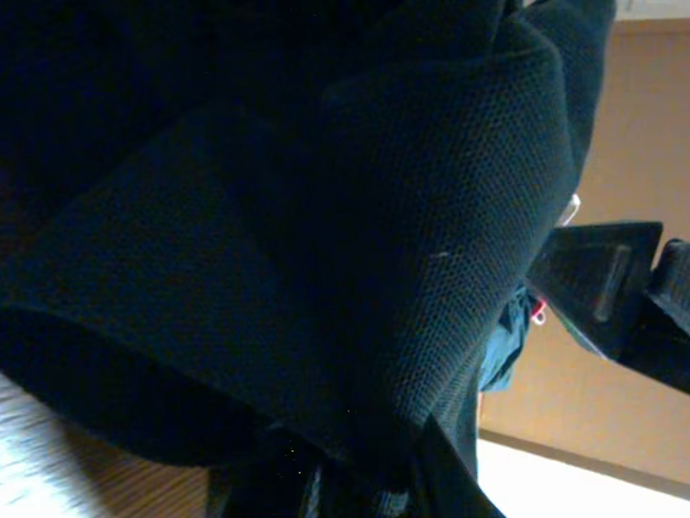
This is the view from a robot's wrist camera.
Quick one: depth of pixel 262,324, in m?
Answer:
0.075 metres.
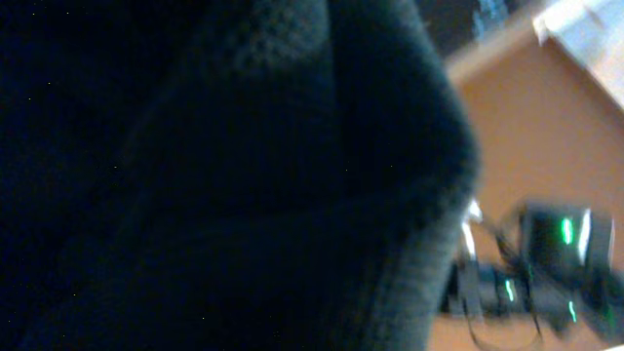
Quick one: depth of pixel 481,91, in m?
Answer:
0.995 metres.
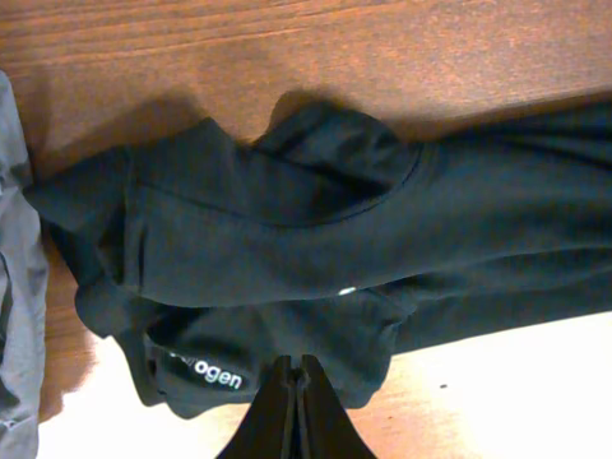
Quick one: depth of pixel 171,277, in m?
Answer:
0.191 metres.
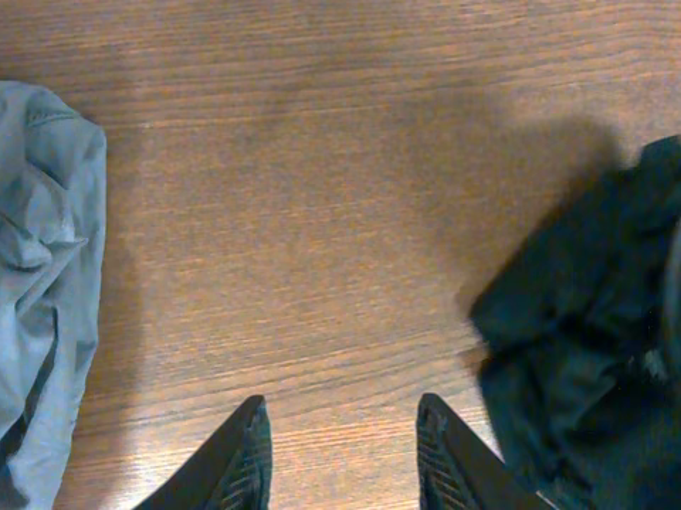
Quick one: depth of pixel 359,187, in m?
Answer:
0.261 metres.
